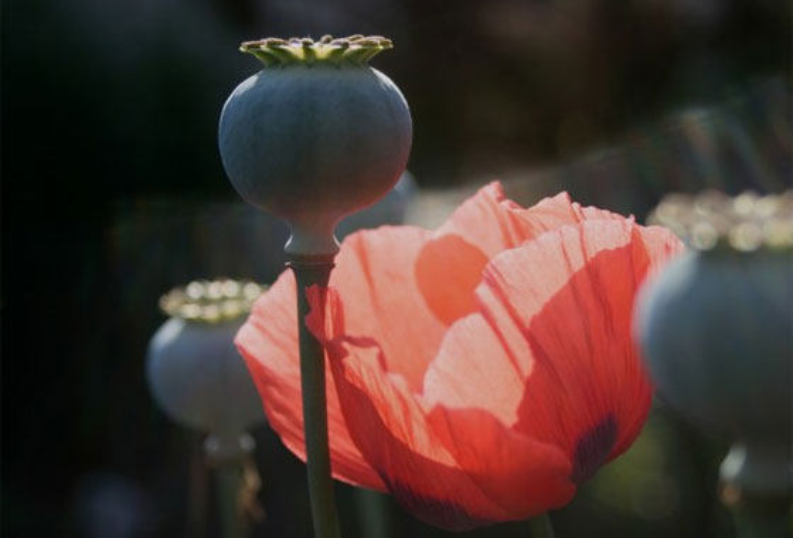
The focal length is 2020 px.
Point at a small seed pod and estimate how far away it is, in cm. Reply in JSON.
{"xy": [315, 135], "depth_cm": 42.0}
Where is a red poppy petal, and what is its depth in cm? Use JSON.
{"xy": [438, 442], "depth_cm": 46.4}
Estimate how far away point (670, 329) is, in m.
0.333
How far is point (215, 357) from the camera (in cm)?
57.6
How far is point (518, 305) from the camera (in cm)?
45.2
